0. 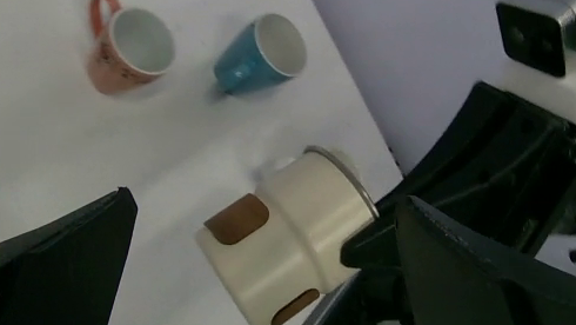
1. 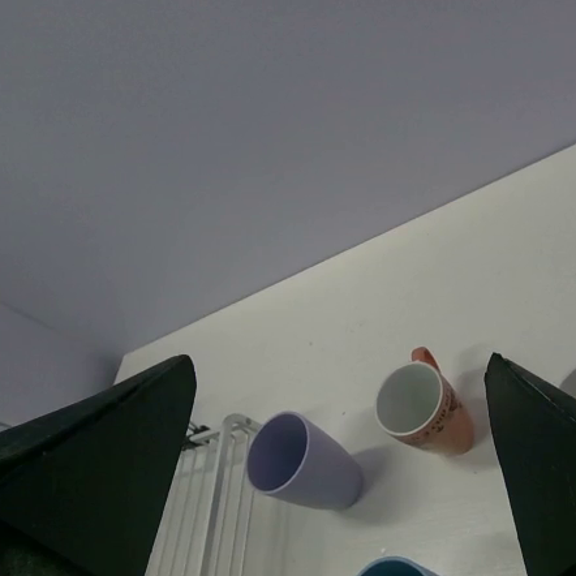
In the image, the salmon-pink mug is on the right.
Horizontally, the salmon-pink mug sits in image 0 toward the left.
